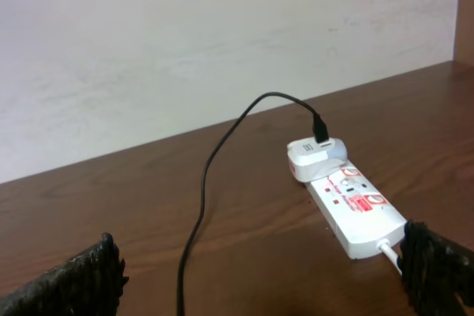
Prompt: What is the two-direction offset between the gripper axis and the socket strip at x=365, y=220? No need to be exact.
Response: right by 11cm and down by 10cm

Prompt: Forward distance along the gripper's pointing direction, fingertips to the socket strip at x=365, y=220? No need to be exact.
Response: 15cm

